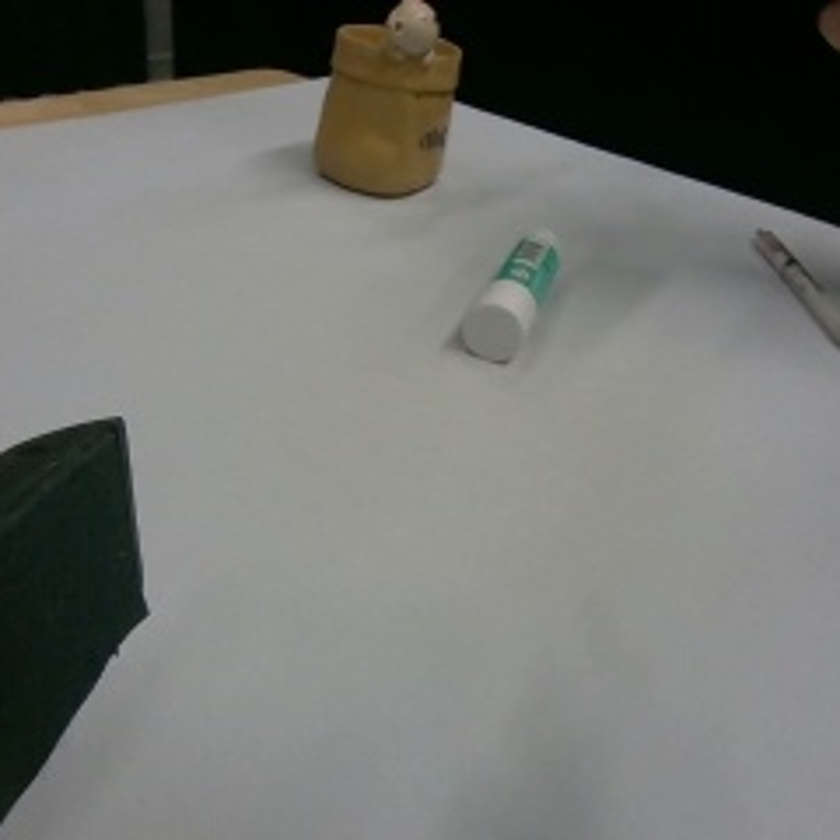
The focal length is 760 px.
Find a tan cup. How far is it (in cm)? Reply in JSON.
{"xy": [390, 96], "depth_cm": 41.1}
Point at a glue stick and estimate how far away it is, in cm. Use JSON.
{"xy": [502, 313], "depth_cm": 30.0}
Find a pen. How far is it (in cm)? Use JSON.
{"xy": [838, 323], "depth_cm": 39.8}
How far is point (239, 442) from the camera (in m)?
0.243
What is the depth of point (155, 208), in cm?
37.7
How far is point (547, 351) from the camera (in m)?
0.328
